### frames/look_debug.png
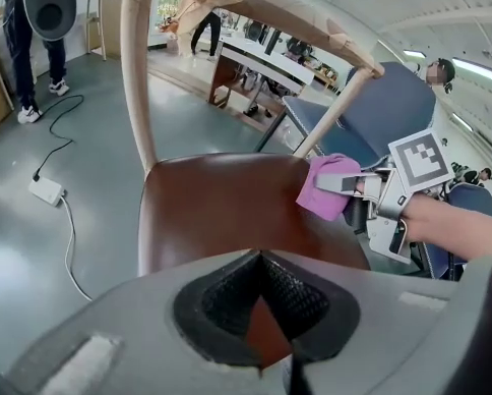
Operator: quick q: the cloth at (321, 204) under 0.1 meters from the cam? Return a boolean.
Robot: false
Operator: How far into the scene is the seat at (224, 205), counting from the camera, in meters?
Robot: 0.238 meters
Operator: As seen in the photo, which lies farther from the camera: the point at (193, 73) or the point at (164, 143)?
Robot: the point at (193, 73)
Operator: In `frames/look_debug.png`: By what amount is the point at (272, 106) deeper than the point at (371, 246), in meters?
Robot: 0.858 meters
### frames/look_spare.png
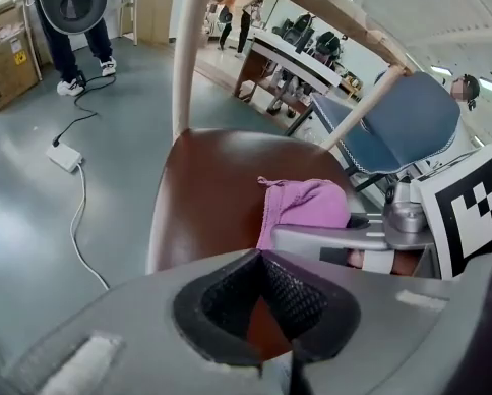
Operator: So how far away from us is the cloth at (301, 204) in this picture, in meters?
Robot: 0.145 meters
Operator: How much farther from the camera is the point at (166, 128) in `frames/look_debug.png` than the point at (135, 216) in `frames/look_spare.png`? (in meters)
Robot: 0.274 meters
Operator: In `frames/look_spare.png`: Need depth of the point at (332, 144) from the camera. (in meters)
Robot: 0.323 meters
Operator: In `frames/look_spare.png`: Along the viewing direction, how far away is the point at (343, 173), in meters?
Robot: 0.311 meters
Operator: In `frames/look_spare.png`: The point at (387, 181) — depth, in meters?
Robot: 1.047 meters
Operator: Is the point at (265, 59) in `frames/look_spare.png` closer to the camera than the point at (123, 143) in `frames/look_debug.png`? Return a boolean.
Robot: false
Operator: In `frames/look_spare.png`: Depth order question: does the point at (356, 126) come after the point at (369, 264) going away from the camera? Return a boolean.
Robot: true
